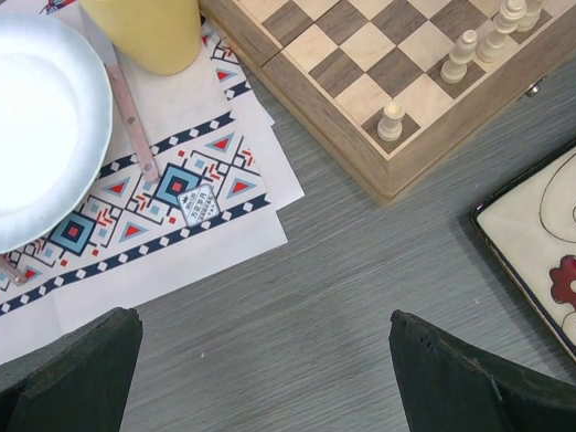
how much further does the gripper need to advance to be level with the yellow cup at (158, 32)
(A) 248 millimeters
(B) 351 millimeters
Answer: (A) 248 millimeters
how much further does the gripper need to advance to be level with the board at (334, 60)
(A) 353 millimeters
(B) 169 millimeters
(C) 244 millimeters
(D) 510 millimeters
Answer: (C) 244 millimeters
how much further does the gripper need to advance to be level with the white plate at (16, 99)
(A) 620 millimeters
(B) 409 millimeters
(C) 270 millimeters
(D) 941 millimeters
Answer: (C) 270 millimeters
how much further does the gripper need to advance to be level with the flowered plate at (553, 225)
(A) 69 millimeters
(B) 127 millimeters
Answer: (B) 127 millimeters
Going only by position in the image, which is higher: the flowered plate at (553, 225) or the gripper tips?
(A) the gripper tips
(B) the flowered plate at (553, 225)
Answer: (B) the flowered plate at (553, 225)
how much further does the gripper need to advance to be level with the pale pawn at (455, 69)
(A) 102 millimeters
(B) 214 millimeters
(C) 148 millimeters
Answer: (B) 214 millimeters
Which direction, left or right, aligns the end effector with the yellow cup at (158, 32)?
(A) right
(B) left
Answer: (B) left
